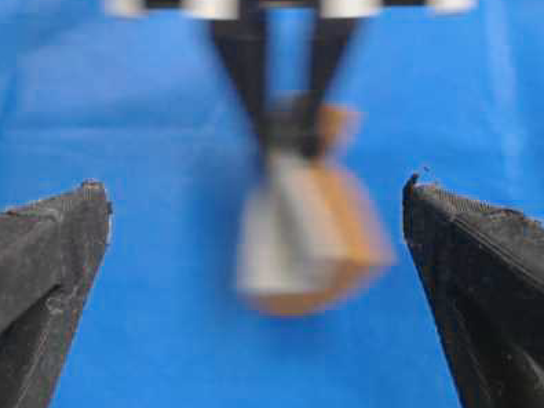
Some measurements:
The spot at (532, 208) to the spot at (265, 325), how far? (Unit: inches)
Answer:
Around 5 inches, point to point.
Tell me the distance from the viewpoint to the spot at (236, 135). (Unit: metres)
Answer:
0.44 metres.
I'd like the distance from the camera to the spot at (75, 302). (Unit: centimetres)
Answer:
The depth is 15 centimetres.
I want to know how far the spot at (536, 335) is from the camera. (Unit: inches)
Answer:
4 inches, roughly.
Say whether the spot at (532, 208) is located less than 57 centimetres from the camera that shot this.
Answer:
Yes.
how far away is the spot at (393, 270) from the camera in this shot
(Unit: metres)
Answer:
Around 0.39 metres.
